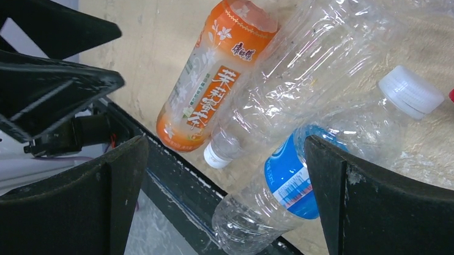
(1) Sweeping the white cap at (411, 93) farther from the orange-labelled bottle at (241, 25): fingers go on which side of the white cap at (411, 93), right or left, in the camera view?
Solution: Left
(2) If a pointer moved straight across the picture from right to left, would it pass the white cap at (411, 93) before the orange-labelled bottle at (241, 25)?
Solution: Yes
(3) To focus on the white cap at (411, 93) instead of the orange-labelled bottle at (241, 25), should a photographer set the lens farther or nearer?
Solution: Nearer
(4) Which would a tape measure from the camera show a smaller reading for, the white cap at (411, 93) or the orange-labelled bottle at (241, 25)?
Solution: The white cap
